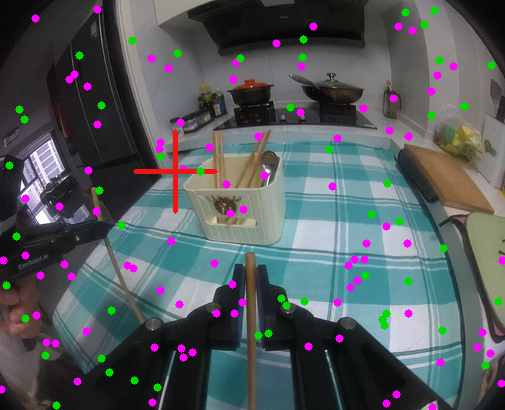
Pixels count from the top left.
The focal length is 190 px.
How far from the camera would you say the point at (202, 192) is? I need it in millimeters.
302mm

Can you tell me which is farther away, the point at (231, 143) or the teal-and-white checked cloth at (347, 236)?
The point at (231, 143)

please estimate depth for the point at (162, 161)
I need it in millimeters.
888mm

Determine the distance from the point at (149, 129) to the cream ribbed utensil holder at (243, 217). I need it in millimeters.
767mm

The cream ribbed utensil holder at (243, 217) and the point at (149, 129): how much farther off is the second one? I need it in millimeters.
446mm

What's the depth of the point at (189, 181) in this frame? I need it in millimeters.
338mm

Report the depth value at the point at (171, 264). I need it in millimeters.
355mm

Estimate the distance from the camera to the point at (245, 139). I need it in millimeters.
748mm

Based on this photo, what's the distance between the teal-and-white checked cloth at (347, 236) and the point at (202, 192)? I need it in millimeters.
270mm

